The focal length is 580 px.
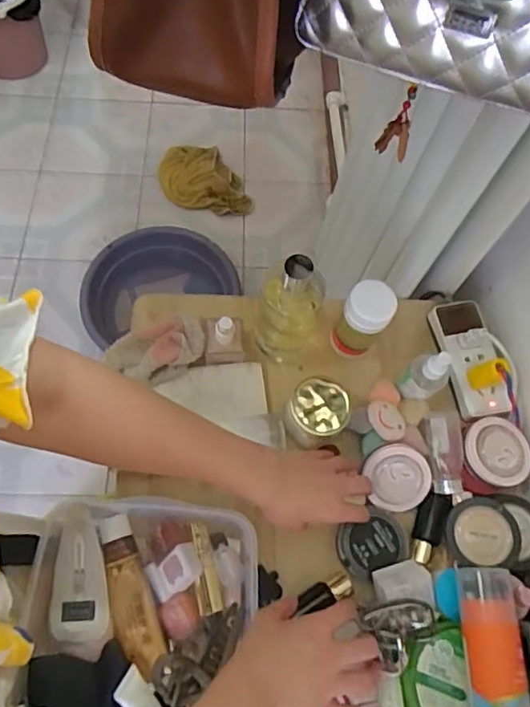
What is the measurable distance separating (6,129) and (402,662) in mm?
1815

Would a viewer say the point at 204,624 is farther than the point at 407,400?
No

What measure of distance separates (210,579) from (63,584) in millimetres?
134

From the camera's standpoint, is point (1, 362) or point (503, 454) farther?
point (503, 454)

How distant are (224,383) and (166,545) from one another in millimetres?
189

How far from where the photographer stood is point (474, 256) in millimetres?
703

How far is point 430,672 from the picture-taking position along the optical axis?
56.9cm

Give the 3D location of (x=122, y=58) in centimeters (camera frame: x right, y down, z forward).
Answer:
(-9.4, -19.5, 36.2)

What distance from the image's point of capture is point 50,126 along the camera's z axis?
66.73 inches

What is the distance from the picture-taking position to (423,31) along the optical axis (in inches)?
12.77

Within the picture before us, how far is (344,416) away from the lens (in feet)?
2.040

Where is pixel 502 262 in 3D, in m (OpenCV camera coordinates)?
(0.293, -0.115, 0.718)

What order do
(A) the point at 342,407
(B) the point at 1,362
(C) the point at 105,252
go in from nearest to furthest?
(B) the point at 1,362, (A) the point at 342,407, (C) the point at 105,252

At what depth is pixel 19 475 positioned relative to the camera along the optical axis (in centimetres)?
132.3

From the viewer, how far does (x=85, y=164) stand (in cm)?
173.3

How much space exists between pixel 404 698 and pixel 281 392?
0.319 m

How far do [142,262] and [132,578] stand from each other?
1000 millimetres

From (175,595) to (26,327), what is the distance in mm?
343

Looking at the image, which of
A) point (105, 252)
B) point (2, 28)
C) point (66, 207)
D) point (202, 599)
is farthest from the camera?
point (2, 28)

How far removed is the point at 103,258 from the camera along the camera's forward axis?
1.453 meters

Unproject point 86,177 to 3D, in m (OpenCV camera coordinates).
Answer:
(-0.542, -0.534, 1.695)

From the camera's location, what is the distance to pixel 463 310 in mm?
711

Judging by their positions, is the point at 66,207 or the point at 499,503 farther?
the point at 66,207
